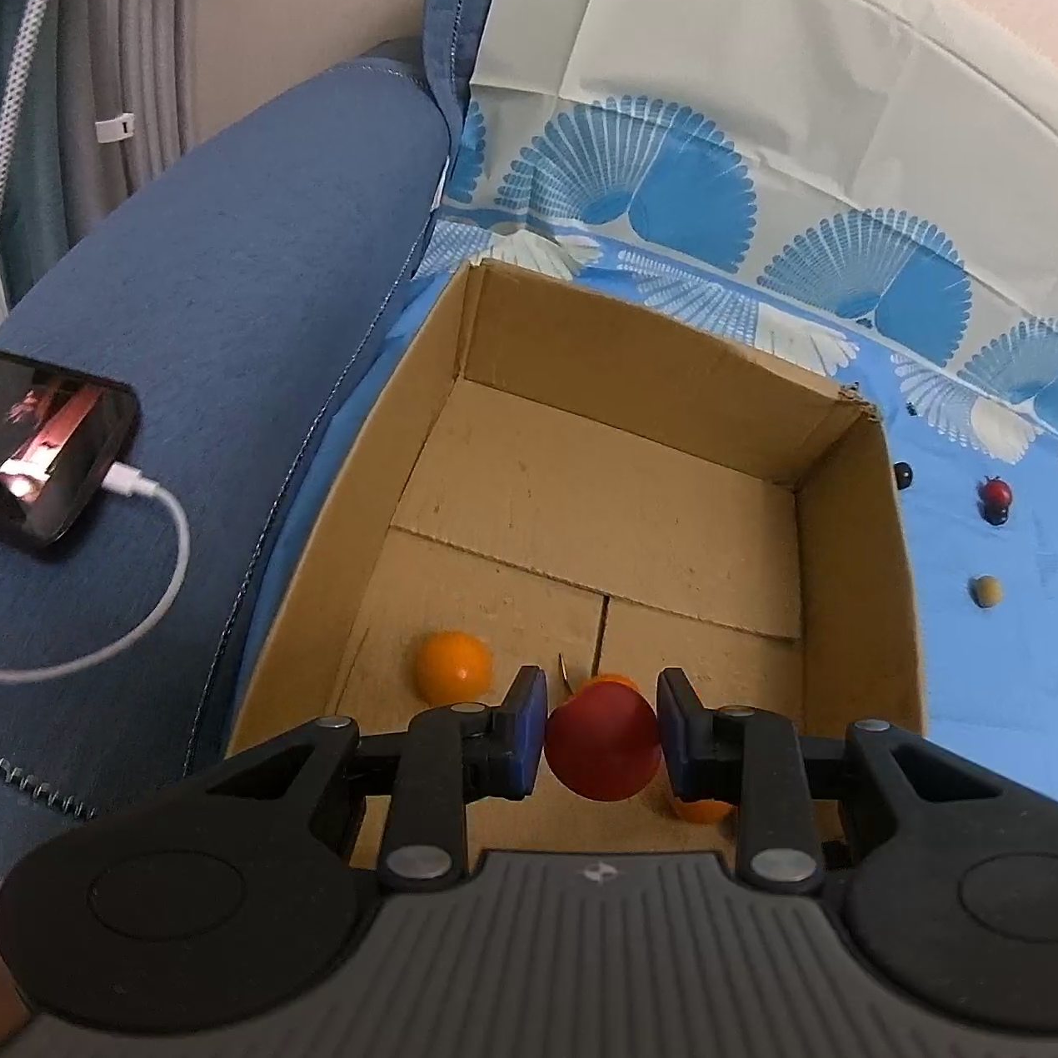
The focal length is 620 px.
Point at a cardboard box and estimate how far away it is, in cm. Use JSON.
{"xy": [581, 476], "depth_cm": 40.7}
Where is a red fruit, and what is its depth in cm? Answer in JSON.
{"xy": [601, 744], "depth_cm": 13.8}
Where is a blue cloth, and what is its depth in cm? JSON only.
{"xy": [244, 288], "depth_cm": 26.9}
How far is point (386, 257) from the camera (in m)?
0.41
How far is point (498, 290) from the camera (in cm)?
36.0
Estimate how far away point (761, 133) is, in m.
0.51
